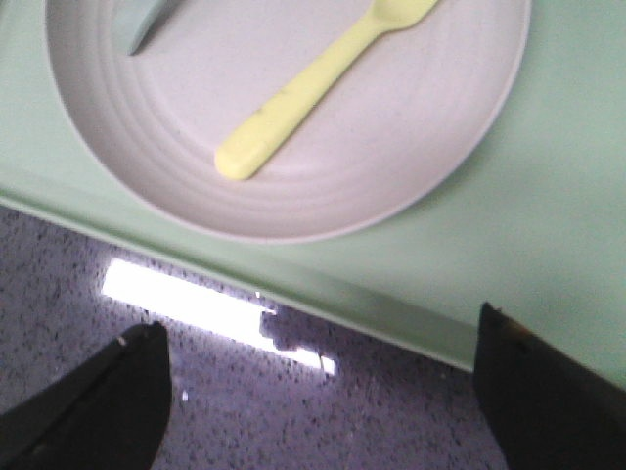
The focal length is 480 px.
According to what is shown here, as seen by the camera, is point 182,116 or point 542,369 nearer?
point 542,369

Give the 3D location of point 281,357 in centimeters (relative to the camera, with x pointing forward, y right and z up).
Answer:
(23.7, -1.4, -6.6)

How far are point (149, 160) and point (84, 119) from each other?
3.3 cm

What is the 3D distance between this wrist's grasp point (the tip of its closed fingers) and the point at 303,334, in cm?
12.2

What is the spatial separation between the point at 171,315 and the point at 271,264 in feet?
0.186

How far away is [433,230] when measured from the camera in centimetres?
23.5

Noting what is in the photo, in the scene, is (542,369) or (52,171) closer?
(542,369)

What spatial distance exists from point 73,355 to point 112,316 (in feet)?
0.090

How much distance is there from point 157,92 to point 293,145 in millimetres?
76

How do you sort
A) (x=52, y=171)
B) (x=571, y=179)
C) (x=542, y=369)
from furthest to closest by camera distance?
(x=52, y=171)
(x=571, y=179)
(x=542, y=369)

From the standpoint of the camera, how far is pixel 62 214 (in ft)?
0.816

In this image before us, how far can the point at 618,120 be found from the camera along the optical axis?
0.232 m

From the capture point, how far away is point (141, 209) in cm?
24.6

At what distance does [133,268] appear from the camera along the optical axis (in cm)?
24.6

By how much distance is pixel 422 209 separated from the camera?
23.6 cm

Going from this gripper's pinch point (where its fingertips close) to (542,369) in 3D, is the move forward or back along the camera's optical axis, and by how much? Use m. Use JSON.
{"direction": "back", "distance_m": 0.030}

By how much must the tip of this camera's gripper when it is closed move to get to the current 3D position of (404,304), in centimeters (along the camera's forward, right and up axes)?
(11.5, 4.2, -0.7)

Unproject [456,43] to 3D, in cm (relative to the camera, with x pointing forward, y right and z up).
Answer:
(24.0, 7.3, 8.9)

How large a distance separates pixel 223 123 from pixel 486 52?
134 millimetres

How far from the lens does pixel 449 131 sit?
230 mm

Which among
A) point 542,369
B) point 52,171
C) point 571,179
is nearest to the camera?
point 542,369

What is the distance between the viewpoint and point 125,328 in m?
0.243

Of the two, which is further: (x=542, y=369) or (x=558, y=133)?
(x=558, y=133)

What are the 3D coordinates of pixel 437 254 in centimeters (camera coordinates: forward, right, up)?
(23.3, 6.2, -1.5)

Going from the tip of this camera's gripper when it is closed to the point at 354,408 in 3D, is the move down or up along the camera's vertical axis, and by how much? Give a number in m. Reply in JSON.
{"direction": "down", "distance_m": 0.057}

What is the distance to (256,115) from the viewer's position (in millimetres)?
239

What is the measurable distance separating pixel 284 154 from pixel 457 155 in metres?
0.084
